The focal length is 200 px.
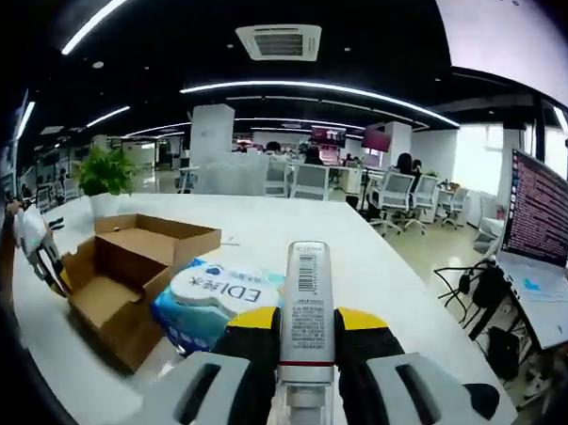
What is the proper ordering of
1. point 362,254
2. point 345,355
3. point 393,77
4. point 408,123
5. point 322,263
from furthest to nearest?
1. point 408,123
2. point 393,77
3. point 362,254
4. point 322,263
5. point 345,355

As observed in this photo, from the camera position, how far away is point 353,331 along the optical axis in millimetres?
76

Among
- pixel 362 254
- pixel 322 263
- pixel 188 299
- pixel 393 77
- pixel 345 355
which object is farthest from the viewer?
pixel 393 77

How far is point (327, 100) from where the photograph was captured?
4.515m

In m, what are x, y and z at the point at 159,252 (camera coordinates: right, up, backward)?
(-0.229, -0.070, -0.307)

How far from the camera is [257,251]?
1.664 ft

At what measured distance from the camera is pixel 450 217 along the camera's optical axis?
3.239m

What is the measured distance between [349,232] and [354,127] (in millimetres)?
5280

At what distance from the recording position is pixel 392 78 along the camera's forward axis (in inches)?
99.72

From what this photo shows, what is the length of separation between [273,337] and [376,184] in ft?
10.224

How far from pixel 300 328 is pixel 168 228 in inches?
17.26

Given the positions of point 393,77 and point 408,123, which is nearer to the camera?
point 393,77

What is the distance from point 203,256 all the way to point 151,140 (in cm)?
645.9

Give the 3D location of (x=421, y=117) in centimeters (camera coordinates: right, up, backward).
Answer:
(358.4, 262.0, -389.5)

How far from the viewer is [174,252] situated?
0.278 meters

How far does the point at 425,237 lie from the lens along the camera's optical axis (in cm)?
257.2

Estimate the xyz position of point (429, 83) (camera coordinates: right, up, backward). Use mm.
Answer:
(2460, 2333, -2204)

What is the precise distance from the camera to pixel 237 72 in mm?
3032

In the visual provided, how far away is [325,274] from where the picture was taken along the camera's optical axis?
0.115 metres

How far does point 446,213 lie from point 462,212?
0.434 meters

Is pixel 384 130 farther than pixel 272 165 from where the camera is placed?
Yes

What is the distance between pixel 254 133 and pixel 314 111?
1725 mm

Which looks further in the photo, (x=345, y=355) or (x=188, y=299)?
(x=188, y=299)
